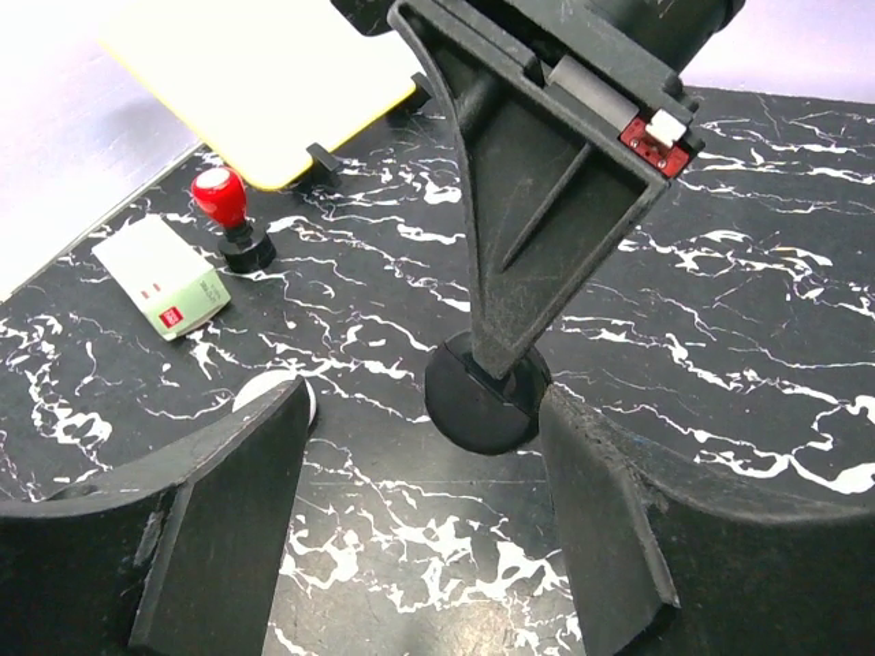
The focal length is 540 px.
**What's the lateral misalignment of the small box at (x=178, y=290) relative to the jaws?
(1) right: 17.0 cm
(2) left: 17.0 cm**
2

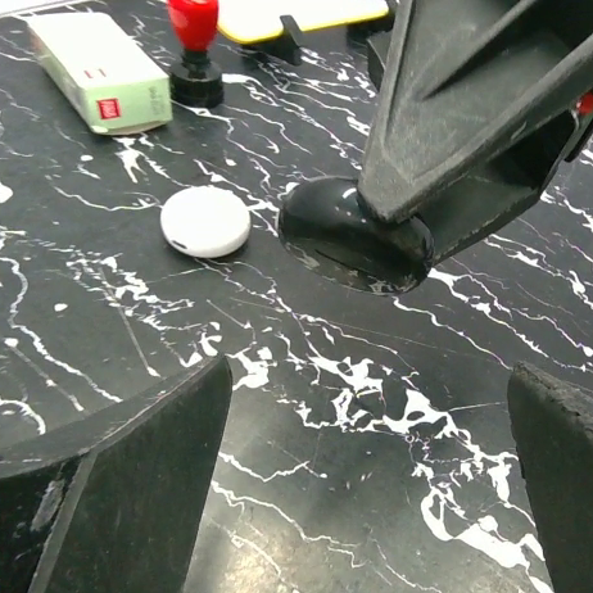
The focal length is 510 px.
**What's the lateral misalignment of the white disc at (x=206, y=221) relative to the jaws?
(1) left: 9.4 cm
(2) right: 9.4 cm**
1

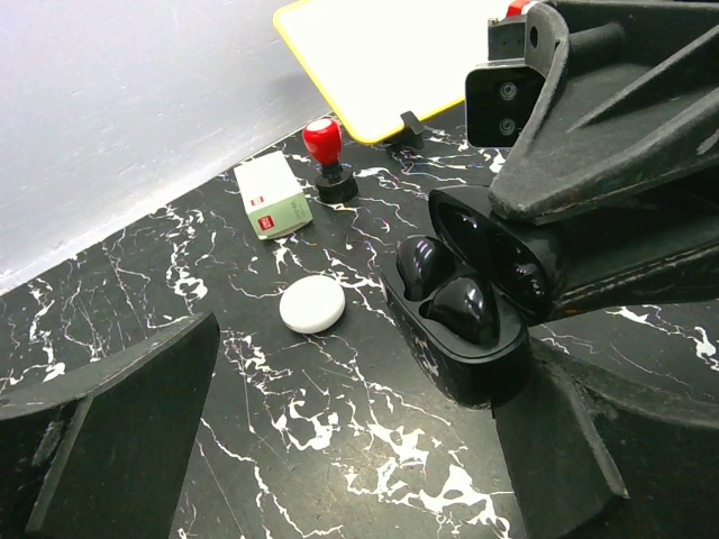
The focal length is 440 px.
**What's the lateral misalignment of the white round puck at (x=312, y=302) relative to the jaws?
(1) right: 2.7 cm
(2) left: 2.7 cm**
2

